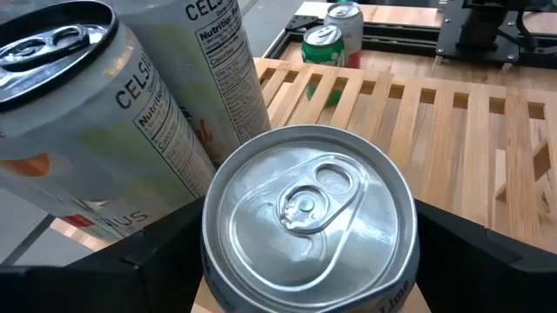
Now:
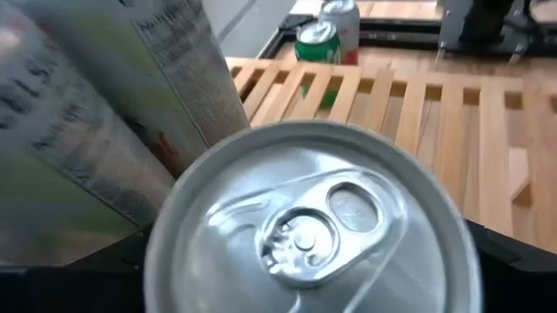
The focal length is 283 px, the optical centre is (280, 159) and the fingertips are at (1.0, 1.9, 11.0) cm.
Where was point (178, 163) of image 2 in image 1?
[212, 145]
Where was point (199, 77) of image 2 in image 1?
[237, 76]
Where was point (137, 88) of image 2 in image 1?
[190, 83]
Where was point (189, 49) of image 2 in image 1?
[232, 54]
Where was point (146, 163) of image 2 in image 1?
[193, 143]
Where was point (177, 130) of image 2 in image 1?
[213, 118]
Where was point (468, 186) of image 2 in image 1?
[453, 181]
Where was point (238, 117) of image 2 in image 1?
[262, 110]
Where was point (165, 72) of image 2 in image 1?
[213, 72]
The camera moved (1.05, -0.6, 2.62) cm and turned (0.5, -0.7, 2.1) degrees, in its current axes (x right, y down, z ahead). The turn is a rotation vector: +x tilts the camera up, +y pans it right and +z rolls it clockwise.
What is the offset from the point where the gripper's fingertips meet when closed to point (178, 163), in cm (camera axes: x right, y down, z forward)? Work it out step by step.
Match in image 1: (212, 145)
Lens distortion: small
Corrected for the turn = (212, 145) rotated by (-0.5, 0.7, -2.1) degrees = (215, 150)
Shift in x = 215 - 178 = 37 px
Pixels from centre = 215 - 280 = -65 px
Depth = (focal length * move right - pixels from centre * move ahead) / shift = (283 * 1.05 - (-65) * 2.62) / 37 = (297.15 - (-170.3)) / 37 = 467.45 / 37 = 12.6 cm
Right of the camera = (x - centre x) * depth / focal length = (178 - 280) * 12.6 / 283 = -4.5 cm
Down from the camera = (y - centre y) * depth / focal length = (163 - 159) * 12.6 / 283 = 0.2 cm
From the fingertips = (right, down, depth) - fingertips = (-4.5, 0.2, 12.6) - (1.0, 1.9, 11.0) = (-5.5, -1.7, 1.6) cm
Would the fingertips close on that exact spot? no
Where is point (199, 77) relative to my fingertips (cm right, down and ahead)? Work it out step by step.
Match in image 1: (237, 76)
Lens distortion: small
Corrected for the turn = (237, 76) rotated by (-0.5, 0.7, -2.1) degrees = (238, 80)
Shift in x = 238 - 199 = 39 px
Pixels from centre = 238 - 280 = -42 px
Depth = (focal length * move right - pixels from centre * move ahead) / shift = (283 * 1.05 - (-42) * 2.62) / 39 = (297.15 - (-110.04)) / 39 = 407.19 / 39 = 10.4 cm
Right of the camera = (x - centre x) * depth / focal length = (199 - 280) * 10.4 / 283 = -3.0 cm
Down from the camera = (y - centre y) * depth / focal length = (77 - 159) * 10.4 / 283 = -3.0 cm
From the fingertips = (right, down, depth) - fingertips = (-3.0, -3.0, 10.4) - (1.0, 1.9, 11.0) = (-4.0, -4.9, -0.6) cm
Would the fingertips close on that exact spot? no
